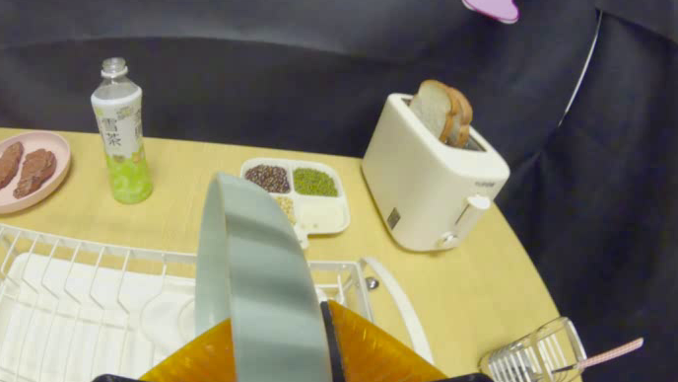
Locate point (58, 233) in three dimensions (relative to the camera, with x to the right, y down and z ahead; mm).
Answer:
(-374, 71, 299)

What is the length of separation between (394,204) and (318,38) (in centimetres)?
36.5

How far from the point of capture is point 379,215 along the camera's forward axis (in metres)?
0.529

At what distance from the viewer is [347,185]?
1.919 ft

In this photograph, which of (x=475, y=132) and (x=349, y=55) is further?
(x=349, y=55)

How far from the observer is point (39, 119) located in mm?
432

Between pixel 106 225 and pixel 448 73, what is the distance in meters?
0.720

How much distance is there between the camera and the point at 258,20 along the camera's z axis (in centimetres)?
46.8

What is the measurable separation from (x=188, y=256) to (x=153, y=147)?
36.2 centimetres

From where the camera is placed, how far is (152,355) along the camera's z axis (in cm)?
23.0

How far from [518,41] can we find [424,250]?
61.4cm

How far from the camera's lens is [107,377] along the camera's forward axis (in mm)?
54

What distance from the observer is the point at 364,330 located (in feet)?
0.382

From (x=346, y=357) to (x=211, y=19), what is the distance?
57.8 centimetres

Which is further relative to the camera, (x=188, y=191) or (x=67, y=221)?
(x=188, y=191)

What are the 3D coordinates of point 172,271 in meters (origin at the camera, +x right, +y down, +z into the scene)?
(-0.190, 0.111, 0.323)

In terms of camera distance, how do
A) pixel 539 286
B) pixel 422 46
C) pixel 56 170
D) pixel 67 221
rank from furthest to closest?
pixel 422 46 > pixel 539 286 > pixel 56 170 > pixel 67 221

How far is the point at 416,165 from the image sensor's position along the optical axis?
0.410m

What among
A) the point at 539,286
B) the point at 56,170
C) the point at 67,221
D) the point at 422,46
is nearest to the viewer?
the point at 67,221

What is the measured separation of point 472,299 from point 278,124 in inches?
20.14

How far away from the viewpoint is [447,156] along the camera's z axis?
38.2 cm

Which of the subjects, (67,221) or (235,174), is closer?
(67,221)

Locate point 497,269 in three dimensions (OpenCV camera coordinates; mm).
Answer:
(277, 155, 484)
